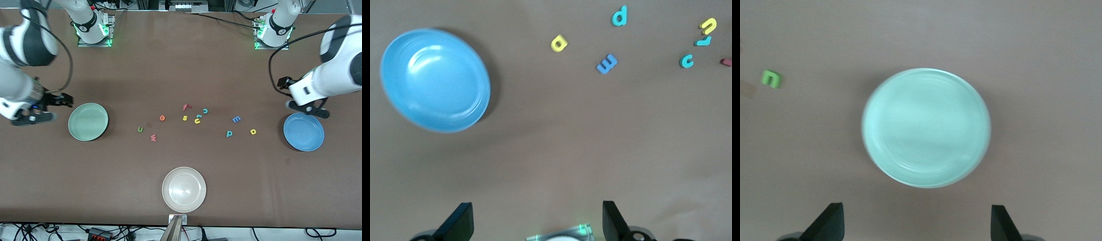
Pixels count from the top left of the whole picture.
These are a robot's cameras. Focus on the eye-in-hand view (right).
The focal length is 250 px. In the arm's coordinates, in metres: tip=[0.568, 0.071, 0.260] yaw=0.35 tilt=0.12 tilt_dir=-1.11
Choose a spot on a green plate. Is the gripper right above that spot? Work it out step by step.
Green plate: pixel (926, 128)
Spot straight below the gripper: (925, 118)
Offset right in the picture: about 0.000 m
Offset up in the picture: about -0.018 m
Picture right, in the arm's axes = (cos(yaw), sin(yaw)) = (cos(0.35), sin(0.35)) = (0.939, 0.343)
Picture up, in the arm's axes = (-sin(yaw), cos(yaw)) = (-0.343, 0.939)
Move = offset right * picture right + offset up * picture up = 0.000 * (0.939, 0.343) + (-0.018) * (-0.343, 0.939) = (0.006, -0.017) m
Goal = tip + move = (0.568, 0.071) + (0.006, -0.017) = (0.574, 0.054) m
Distance to move = sqrt(0.006^2 + (-0.017)^2) = 0.018 m
Lined up (within 0.02 m)? 0.018 < 0.02, so yes
